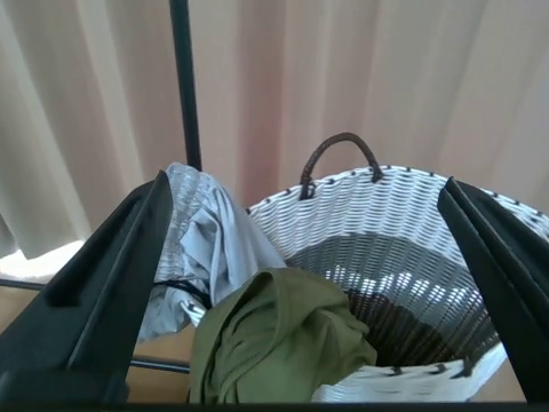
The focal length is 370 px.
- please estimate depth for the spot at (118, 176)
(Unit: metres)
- ~0.827 m
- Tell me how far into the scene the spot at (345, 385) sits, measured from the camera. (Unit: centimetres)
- ~30.3 cm
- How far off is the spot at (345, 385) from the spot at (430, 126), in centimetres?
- ~63.3 cm
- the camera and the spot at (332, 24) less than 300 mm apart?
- no
